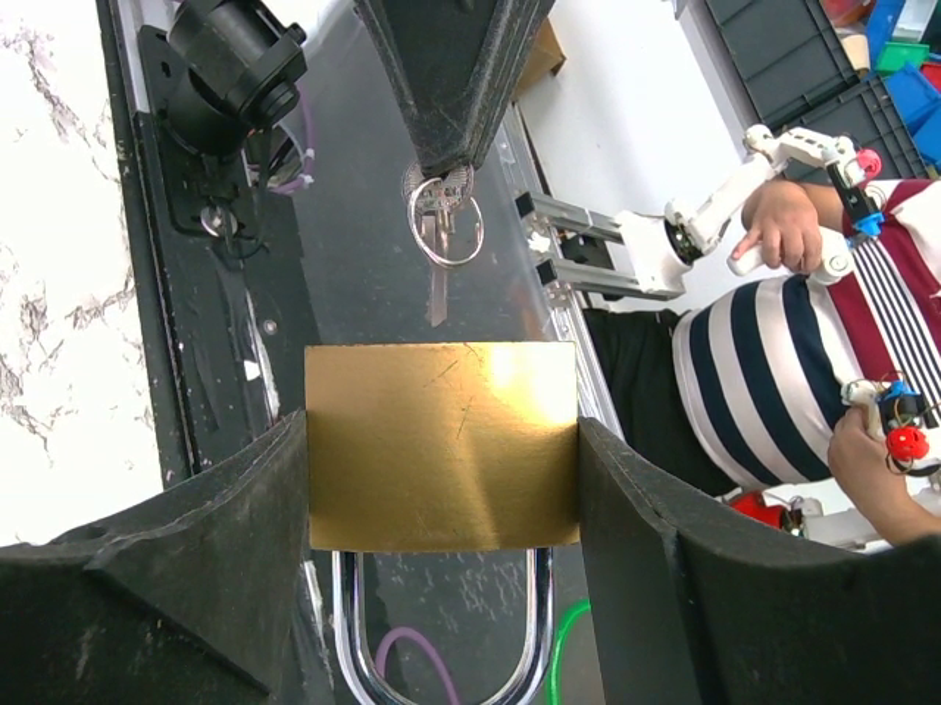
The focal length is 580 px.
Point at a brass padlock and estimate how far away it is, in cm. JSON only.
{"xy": [446, 444], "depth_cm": 13.4}
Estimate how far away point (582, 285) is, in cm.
88.1
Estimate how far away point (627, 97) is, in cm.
245.9
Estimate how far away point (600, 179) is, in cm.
258.2
